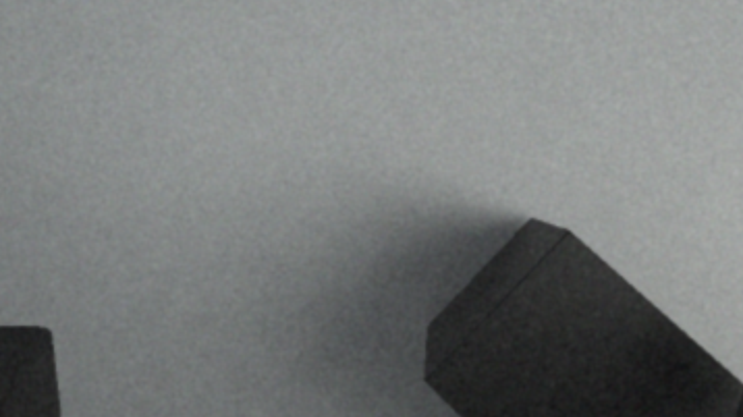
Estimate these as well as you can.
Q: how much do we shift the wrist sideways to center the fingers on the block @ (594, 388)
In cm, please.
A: 3.8 cm to the right
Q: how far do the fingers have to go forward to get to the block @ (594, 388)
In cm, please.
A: 1.2 cm
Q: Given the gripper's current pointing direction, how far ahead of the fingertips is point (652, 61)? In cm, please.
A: 8.5 cm
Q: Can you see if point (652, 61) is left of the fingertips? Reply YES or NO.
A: NO
